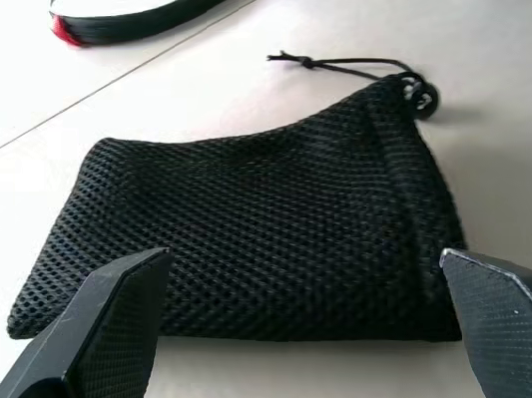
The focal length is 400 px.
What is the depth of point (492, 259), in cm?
8.8
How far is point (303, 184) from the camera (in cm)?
15.7
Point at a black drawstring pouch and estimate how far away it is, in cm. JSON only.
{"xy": [306, 229], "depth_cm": 14.0}
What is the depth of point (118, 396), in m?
0.07
